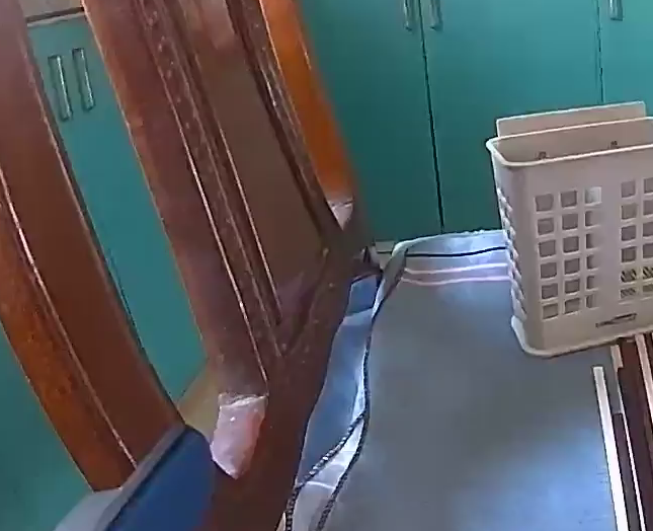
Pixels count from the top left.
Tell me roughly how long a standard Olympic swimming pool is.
A standard Olympic swimming pool is 50 metres long.
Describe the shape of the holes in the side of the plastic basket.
Roughly square
Which has the larger distance to the camera, the white slotted holder at [594, 231] or the surface at [360, 130]?
surface at [360, 130]
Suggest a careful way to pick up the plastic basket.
Grip its rim gently and lift straight up
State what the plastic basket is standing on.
The basket is standing on a grey-blue covered surface.
what is distance of the surface at [608, 314] to the camera
(in m) No need to be exact.
0.43
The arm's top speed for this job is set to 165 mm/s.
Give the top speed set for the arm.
165 mm/s
